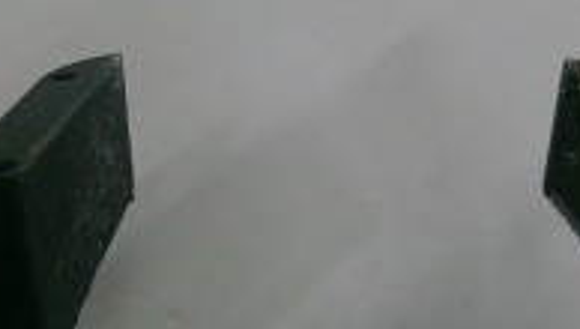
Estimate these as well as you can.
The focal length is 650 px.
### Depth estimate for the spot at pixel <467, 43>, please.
14.6 cm

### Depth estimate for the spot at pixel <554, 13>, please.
15.2 cm

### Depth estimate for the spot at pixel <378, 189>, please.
13.2 cm

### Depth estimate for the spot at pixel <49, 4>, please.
13.4 cm

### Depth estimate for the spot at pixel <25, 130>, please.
7.9 cm

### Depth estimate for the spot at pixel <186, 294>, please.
12.1 cm

